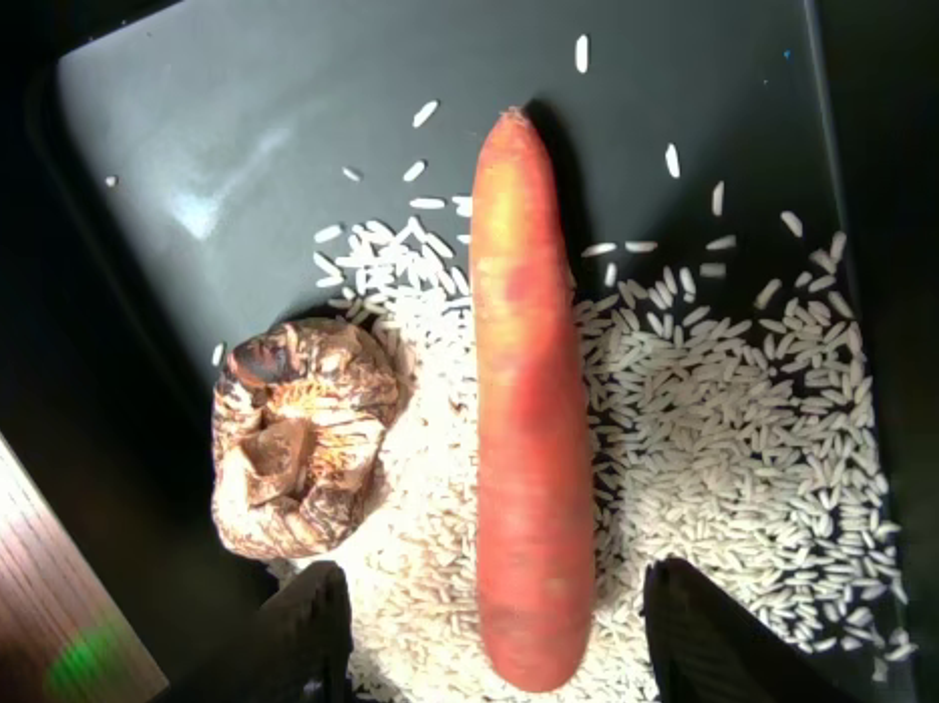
The white rice at column 716, row 462 — depth? No need to be exact. -> approx. 16cm
To line the hand up with the shallow black tray at column 250, row 121, how far left or right, and how far up or down? No need to be exact. -> left 5cm, up 6cm
Could you tell me how far to the left or right the white rice at column 716, row 462 is from the fingers? No need to be exact. -> right 6cm
Quick check: fingertips to the orange carrot at column 531, row 400, along the approach axis, how far? No need to be exact. -> approx. 5cm
